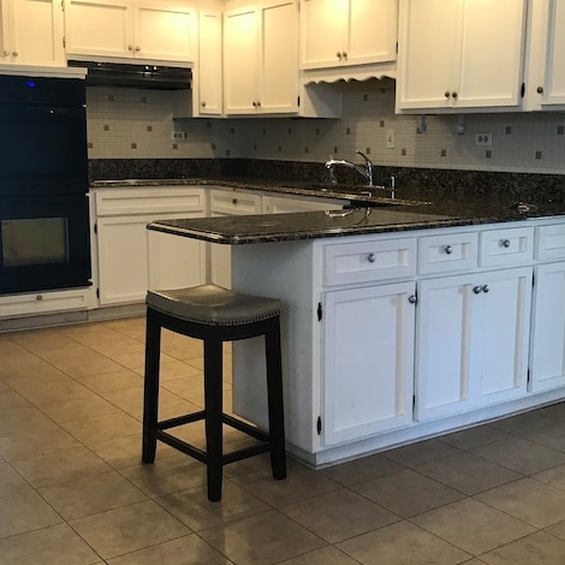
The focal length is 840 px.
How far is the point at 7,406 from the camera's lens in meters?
3.79

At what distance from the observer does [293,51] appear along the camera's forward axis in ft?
17.5

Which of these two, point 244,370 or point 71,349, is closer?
point 244,370

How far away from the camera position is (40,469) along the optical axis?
309cm

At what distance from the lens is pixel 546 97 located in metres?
3.81

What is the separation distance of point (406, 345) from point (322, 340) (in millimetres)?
407

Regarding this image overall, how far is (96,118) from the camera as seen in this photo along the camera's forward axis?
5.94 m

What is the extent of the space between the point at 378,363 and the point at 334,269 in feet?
1.42

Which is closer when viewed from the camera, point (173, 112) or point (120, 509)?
point (120, 509)

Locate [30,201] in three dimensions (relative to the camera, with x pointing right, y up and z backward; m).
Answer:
(-1.53, 0.49, -5.12)

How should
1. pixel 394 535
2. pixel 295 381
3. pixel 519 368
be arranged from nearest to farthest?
pixel 394 535 → pixel 295 381 → pixel 519 368

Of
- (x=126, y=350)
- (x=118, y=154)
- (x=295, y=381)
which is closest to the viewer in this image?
(x=295, y=381)

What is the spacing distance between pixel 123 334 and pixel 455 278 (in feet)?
8.32

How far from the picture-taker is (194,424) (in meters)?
3.56

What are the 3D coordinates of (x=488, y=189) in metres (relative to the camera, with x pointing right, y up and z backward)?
(1.10, 0.50, -4.50)

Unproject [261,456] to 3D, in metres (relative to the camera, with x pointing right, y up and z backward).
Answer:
(-0.08, -0.67, -3.23)

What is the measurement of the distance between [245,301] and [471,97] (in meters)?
1.90

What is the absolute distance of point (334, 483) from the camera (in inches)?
117

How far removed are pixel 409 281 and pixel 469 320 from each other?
0.39 metres

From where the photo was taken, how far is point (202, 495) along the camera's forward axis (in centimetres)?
288

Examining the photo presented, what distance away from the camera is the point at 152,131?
6208mm

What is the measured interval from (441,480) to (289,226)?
1.06 meters

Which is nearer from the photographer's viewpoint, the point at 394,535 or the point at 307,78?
the point at 394,535
